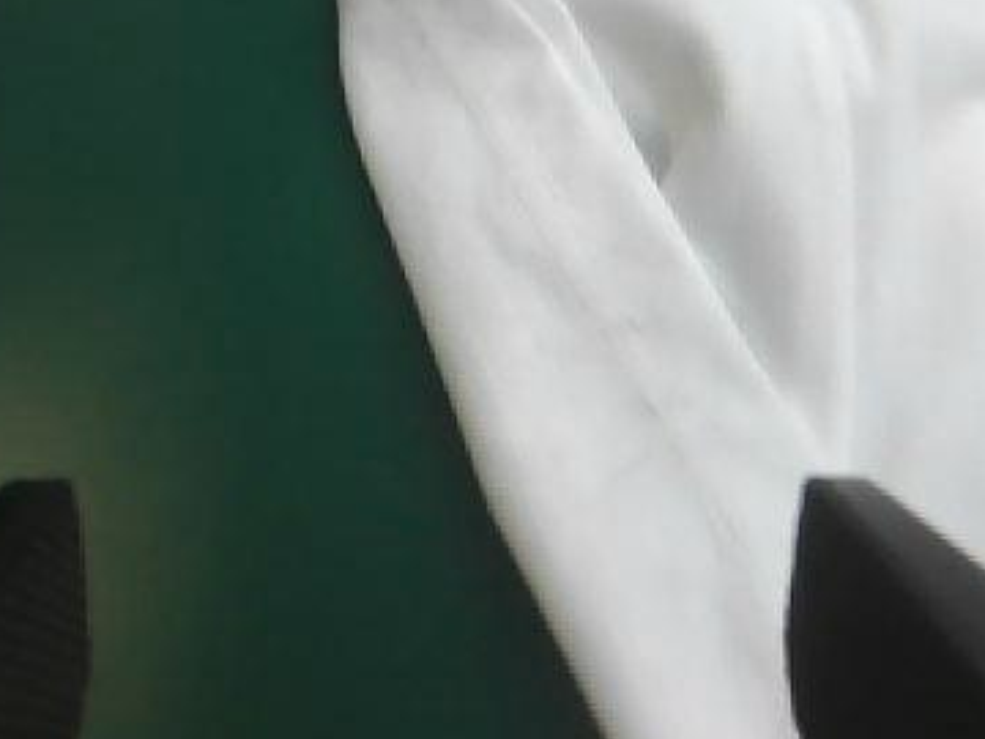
What's the forward offset of the T-shirt at (529, 313) from the fingertips along the tool axis, in centimetres? Leave out the unit.
13.3
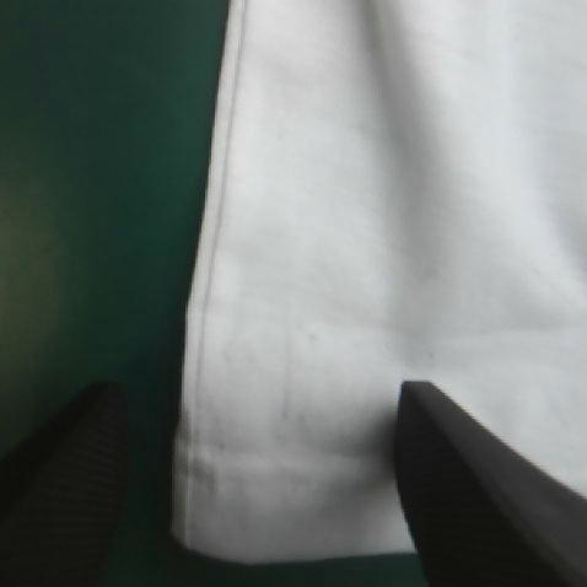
What's the forward offset of the T-shirt at (388, 246) from the fingertips along the tool axis, in centimetres? Leave out the unit.
2.3
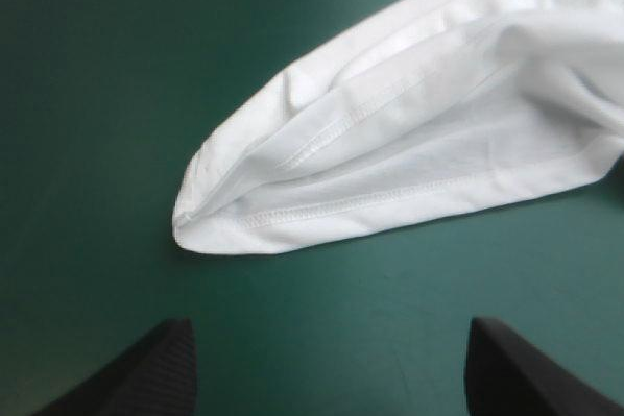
What's the forward offset of the T-shirt at (417, 151) from the fingertips along the tool axis, in centimetres? Leave out the unit.
14.0
